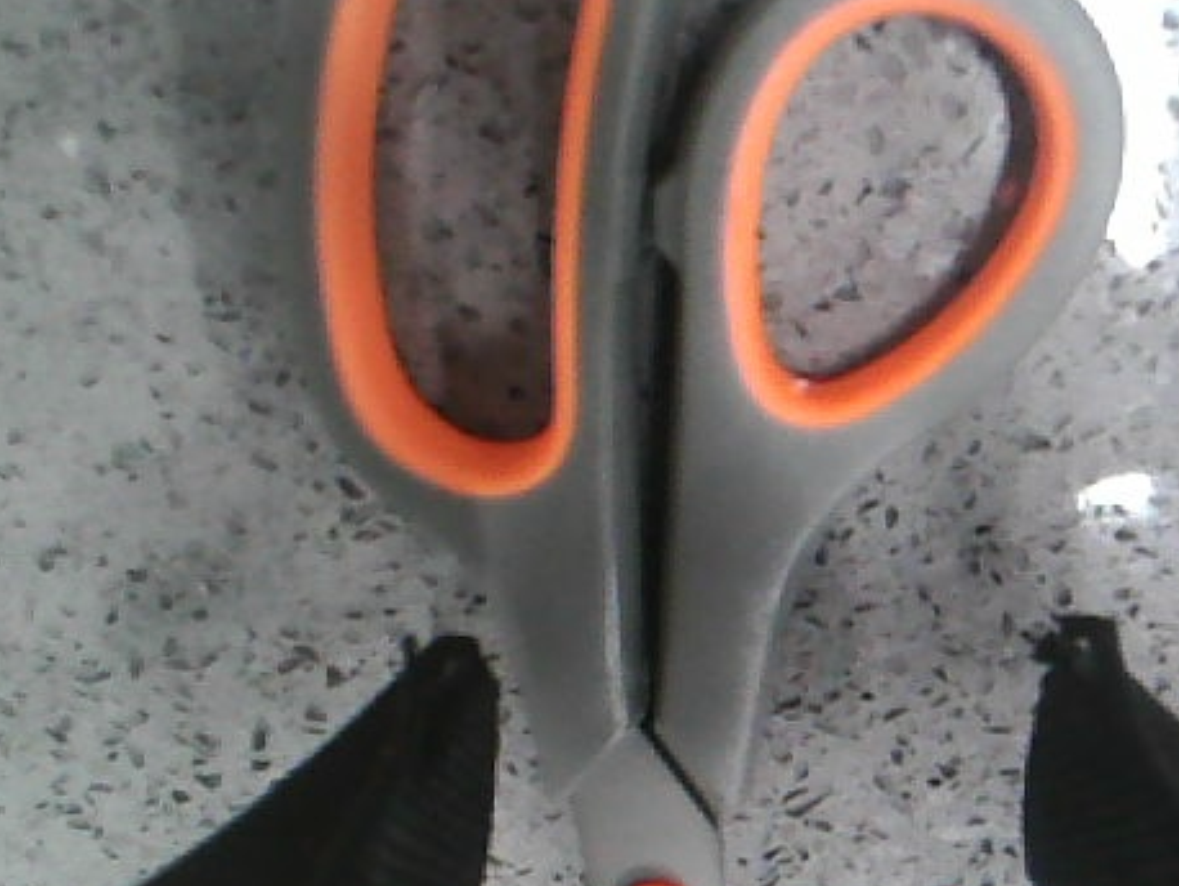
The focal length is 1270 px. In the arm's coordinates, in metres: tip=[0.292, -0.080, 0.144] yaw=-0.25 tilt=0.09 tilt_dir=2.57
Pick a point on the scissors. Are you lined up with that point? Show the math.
Scissors: at (631, 547)
Going straight down, the gripper lands at: (777, 631)
Offset right in the image ≈ -0.016 m
Offset up in the image ≈ 0.008 m
Image right, in the arm's axes = (cos(yaw), sin(yaw)) = (cos(-0.25), sin(-0.25)) = (0.969, -0.247)
Image up, in the arm's axes = (-sin(yaw), cos(yaw)) = (0.247, 0.969)
Move = offset right × image right + offset up × image up = -0.016 × (0.969, -0.247) + 0.008 × (0.247, 0.969) = (-0.014, 0.012) m
Target = tip + move = (0.292, -0.080) + (-0.014, 0.012) = (0.278, -0.068) m
Length of the move = √((-0.014)² + 0.012²) = 0.018 m
Lined up (within 0.02 m)? 0.018 < 0.02, so yes
